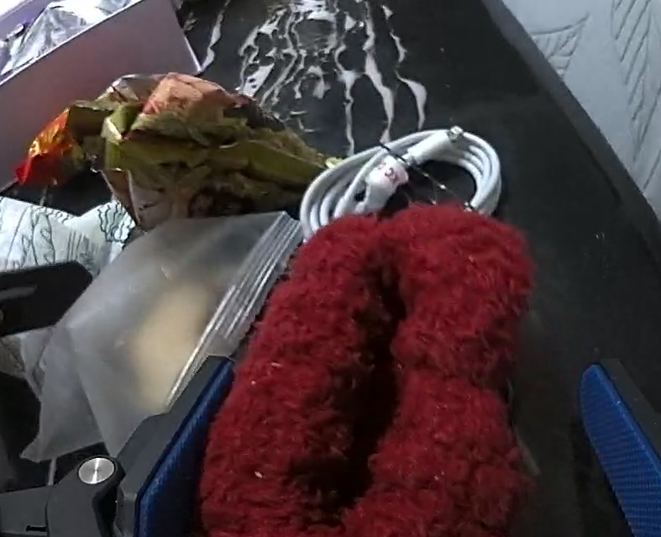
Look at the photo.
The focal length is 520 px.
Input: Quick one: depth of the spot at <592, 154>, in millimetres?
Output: Roughly 174 mm.
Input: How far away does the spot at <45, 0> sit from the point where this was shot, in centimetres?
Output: Roughly 37.9 cm.
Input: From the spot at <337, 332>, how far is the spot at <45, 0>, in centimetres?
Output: Roughly 46.2 cm.
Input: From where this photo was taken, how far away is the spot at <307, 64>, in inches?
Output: Roughly 10.2 in.
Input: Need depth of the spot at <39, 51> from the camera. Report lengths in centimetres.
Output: Roughly 34.0 cm.
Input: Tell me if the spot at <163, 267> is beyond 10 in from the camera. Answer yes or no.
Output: No.
